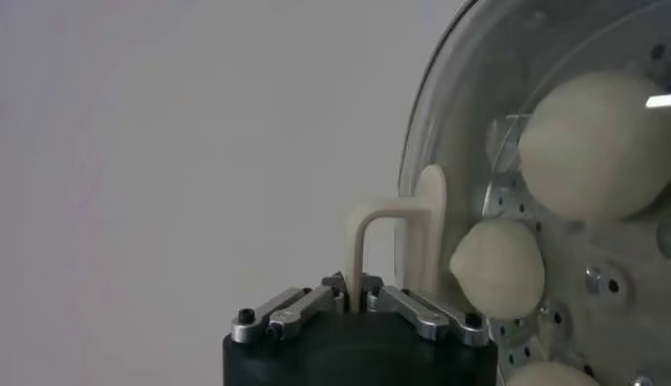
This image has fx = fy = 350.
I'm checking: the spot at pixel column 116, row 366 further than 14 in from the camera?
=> yes
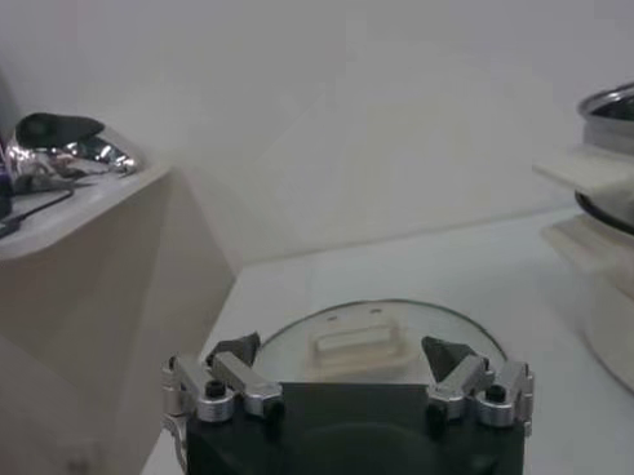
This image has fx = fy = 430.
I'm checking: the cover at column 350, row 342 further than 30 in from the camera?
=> no
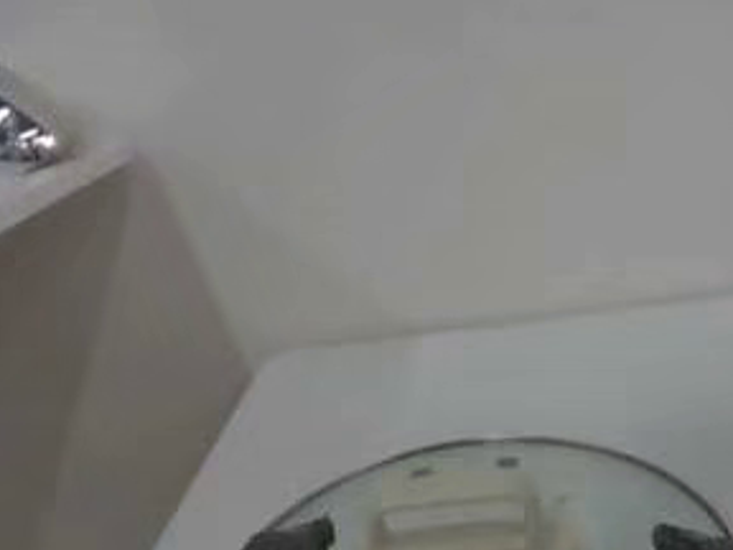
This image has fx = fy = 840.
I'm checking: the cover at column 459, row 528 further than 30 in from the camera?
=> no
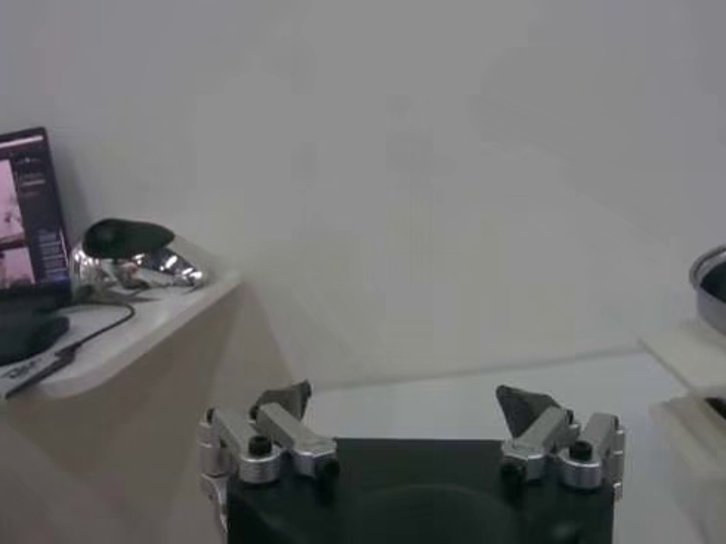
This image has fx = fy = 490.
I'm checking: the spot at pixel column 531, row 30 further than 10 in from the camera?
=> yes
